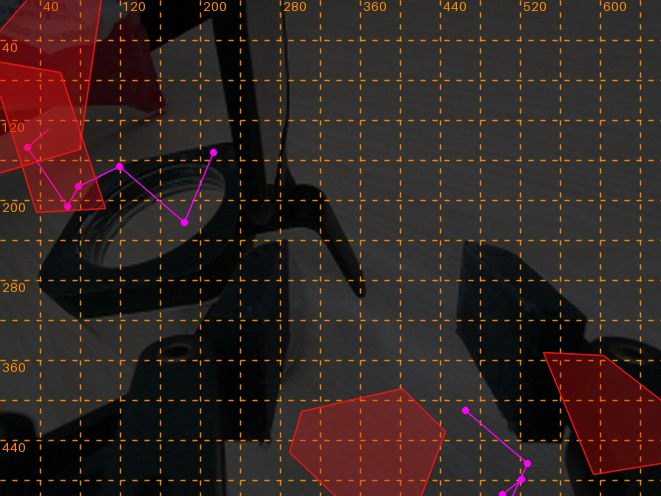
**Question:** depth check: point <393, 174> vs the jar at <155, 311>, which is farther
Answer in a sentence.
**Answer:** Point <393, 174>, it's more distant.

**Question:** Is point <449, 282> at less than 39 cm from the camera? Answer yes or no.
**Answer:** yes

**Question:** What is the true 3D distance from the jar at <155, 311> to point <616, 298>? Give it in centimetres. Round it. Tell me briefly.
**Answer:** Roughly 18 cm.

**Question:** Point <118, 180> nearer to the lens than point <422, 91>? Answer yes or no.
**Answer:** yes

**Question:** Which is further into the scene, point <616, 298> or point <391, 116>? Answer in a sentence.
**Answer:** Point <391, 116>, it's more distant.

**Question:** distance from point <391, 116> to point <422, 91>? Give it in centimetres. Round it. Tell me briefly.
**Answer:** About 4 cm apart.

